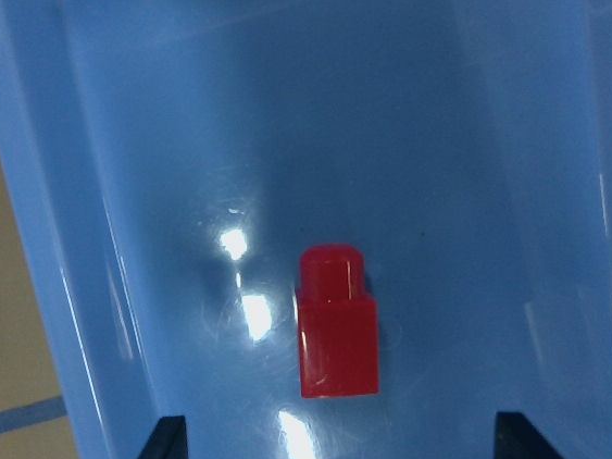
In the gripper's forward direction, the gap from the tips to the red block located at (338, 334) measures 3.7 cm.
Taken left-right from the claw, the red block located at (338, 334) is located 0.3 cm to the right.
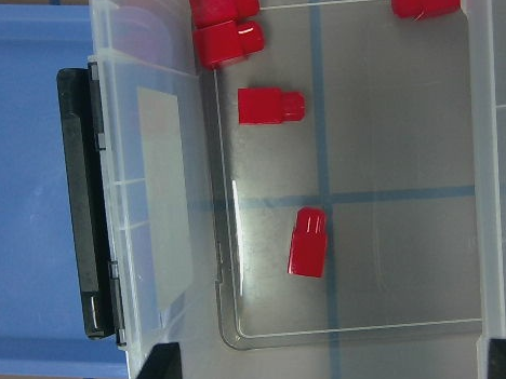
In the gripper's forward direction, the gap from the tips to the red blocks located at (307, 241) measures 27.5 cm.
